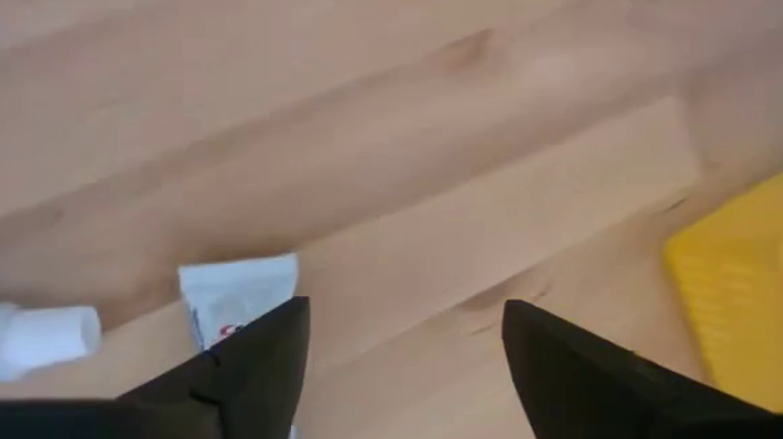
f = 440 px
Down or up — which way should the gripper shift in the frame to retreat from the white cap at (51, 335)?
up
In this view, is the small white tube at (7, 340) located to the right of the fingertips?
nope
Quick check: is the yellow tray at (735, 256) more than 30 centimetres away from the fingertips on the gripper, as the crow flies?
nope
Keeping the gripper fixed, which way in the image must the white cap at (51, 335) be moved to line up with it: left or right?
right
To reach the small white tube in this image, which way should the yellow tray at (735, 256) go vertically?
down
